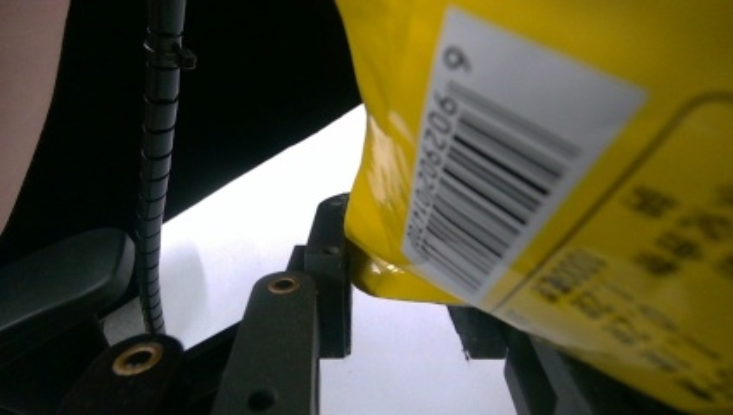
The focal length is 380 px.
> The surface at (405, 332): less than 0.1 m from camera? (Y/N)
N
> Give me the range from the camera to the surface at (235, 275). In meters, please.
0.318 m
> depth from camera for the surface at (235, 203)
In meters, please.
0.397 m
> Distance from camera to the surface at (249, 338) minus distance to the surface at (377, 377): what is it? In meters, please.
-0.155 m
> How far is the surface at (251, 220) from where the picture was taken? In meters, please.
0.366 m
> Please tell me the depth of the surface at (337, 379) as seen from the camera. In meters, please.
0.223 m
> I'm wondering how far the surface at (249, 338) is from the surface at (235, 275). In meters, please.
0.275 m
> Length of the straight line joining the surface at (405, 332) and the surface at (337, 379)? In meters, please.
0.049 m
